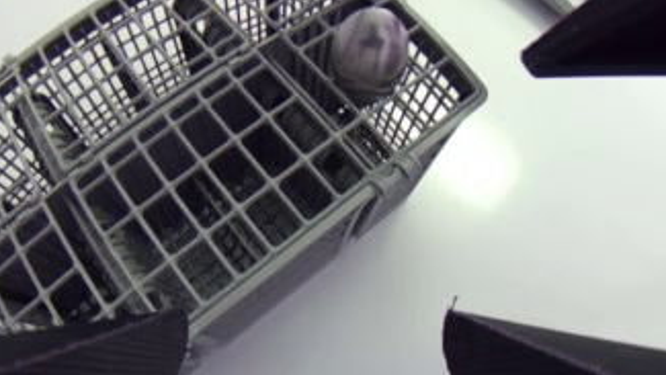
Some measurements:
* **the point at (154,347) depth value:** 9 centimetres
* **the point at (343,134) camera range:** 17 centimetres
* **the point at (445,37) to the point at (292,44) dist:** 20 centimetres
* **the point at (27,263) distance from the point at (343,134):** 12 centimetres
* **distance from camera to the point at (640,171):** 32 centimetres
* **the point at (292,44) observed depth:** 18 centimetres
